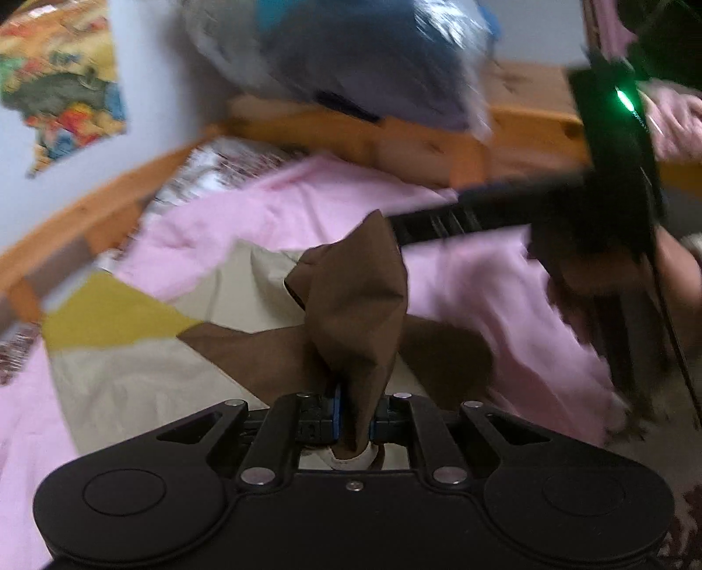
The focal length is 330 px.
the surface at [133, 158] depth value ... 0.51m.
point-to-point distance the surface at [481, 51]–the surface at [137, 144] ... 0.63m.
the surface at [295, 179] depth estimate ... 0.46m.
lens-to-surface at [148, 211] distance ... 0.51m.
3D distance between the surface at [144, 188] and the surface at [295, 179] ... 0.30m.
the surface at [144, 188] minus the surface at [452, 27] depth ... 0.24m.
